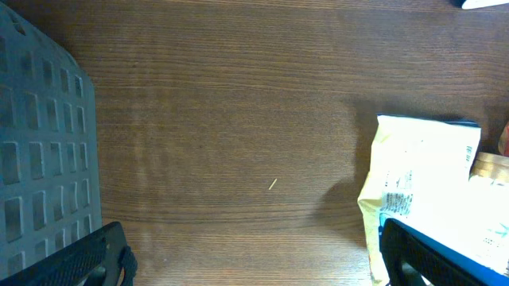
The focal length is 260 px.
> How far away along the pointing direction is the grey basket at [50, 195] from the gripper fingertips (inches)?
The fingertips would draw level with the grey basket at [50, 195] after a forward move of 4.1 inches.
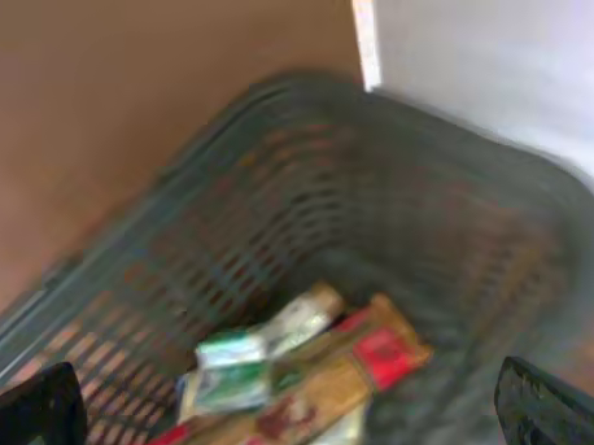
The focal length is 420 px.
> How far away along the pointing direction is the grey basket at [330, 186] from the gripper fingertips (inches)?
The fingertips would draw level with the grey basket at [330, 186] after a forward move of 13.2 inches.
